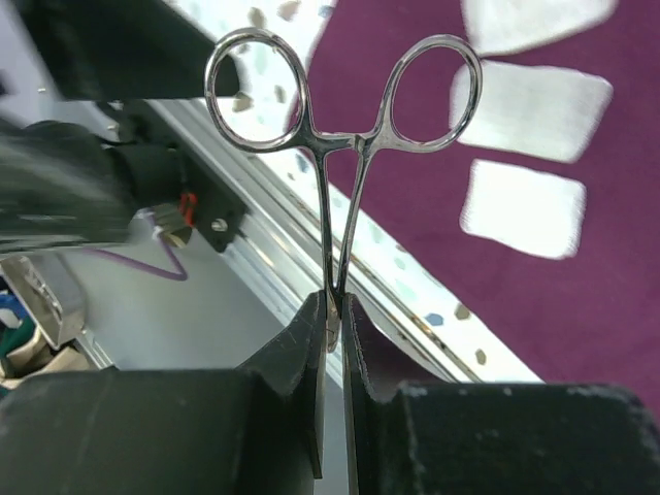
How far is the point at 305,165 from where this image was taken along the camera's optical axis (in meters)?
0.338

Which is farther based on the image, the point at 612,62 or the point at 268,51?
the point at 268,51

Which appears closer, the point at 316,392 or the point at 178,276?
the point at 316,392

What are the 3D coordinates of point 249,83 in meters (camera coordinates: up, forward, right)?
(0.146, 0.345, -0.076)

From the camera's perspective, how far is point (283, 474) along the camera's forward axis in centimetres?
5.4

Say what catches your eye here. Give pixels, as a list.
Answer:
- steel forceps (335, 155)

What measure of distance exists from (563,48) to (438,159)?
8.9 cm

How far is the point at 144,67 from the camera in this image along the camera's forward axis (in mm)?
144

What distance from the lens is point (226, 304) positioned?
462 millimetres

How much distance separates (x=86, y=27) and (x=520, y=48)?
8.12 inches

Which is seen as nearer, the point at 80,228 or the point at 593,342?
the point at 80,228

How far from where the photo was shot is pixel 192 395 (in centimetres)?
3.3

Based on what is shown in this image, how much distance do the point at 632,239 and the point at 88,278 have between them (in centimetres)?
73.2

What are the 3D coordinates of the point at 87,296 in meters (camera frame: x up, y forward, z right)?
(-0.074, 0.695, -0.434)

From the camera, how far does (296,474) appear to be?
6.2 cm

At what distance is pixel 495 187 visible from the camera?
0.824 feet

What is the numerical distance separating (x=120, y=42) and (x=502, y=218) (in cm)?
21.9

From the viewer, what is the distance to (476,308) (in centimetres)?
28.6
